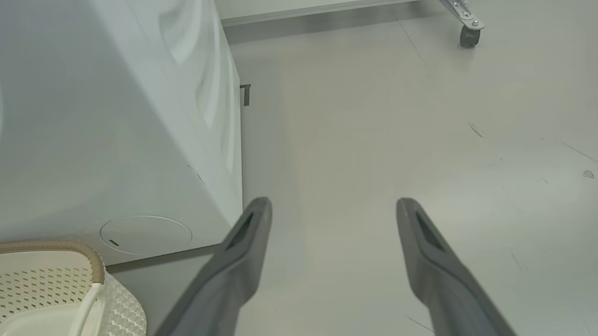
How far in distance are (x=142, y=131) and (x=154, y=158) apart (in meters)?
0.04

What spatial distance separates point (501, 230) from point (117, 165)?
0.51m

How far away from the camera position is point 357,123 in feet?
2.14

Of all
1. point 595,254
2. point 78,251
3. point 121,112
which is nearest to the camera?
point 121,112

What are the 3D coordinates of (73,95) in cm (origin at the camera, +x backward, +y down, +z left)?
(-26.9, -5.7, 17.8)

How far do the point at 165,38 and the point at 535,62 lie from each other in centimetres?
78.3

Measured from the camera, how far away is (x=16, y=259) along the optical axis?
0.38 metres

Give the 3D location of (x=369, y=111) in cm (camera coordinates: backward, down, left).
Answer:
(-67.4, -11.9, -14.6)

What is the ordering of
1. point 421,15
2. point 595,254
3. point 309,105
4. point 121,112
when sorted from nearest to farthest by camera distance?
1. point 121,112
2. point 595,254
3. point 309,105
4. point 421,15

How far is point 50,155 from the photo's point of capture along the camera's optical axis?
0.31 metres

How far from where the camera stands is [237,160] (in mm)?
562

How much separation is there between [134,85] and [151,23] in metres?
0.08

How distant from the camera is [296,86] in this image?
2.489 ft

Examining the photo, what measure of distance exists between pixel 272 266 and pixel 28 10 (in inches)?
14.55

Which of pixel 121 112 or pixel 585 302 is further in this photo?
pixel 585 302

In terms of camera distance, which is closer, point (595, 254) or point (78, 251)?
point (78, 251)

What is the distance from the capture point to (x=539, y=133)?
578 mm

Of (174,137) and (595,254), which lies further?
(595,254)

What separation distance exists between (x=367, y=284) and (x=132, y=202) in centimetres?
31.1

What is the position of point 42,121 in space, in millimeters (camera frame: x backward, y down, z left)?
(-280, -38, 213)

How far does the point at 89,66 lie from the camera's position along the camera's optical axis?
0.837 feet

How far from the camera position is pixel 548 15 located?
2.798 ft

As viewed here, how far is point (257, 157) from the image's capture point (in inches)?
24.46
